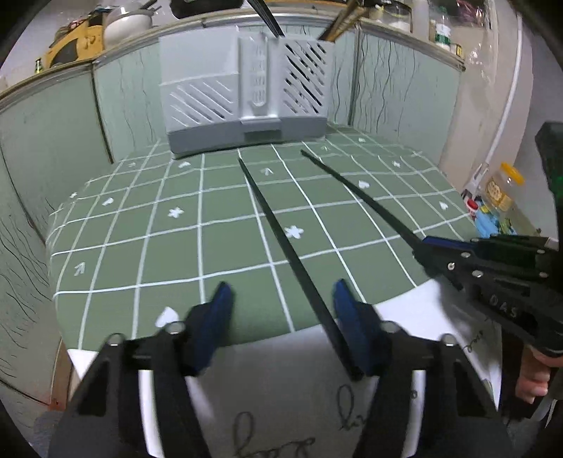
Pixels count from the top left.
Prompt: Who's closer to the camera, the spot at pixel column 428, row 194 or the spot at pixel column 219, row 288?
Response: The spot at pixel column 219, row 288.

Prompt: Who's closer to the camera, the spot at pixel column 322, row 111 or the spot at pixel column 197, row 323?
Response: The spot at pixel column 197, row 323.

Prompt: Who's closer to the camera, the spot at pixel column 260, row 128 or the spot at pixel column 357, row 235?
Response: The spot at pixel column 357, row 235.

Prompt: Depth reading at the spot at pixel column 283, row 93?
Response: 0.250 metres.

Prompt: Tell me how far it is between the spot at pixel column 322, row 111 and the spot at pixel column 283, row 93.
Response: 0.067 metres.

